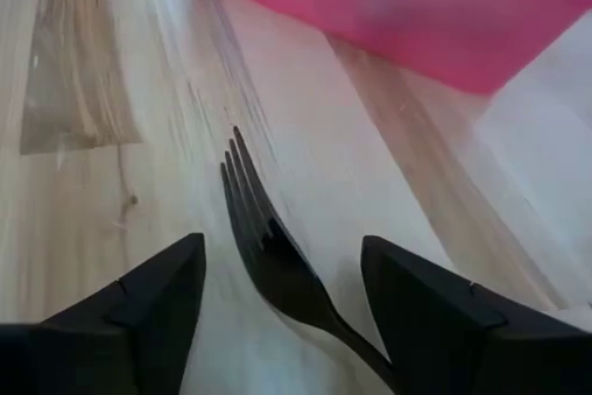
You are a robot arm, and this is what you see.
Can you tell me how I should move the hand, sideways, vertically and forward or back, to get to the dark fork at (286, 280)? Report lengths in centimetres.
Right: 0.0 cm, down: 0.7 cm and back: 0.5 cm.
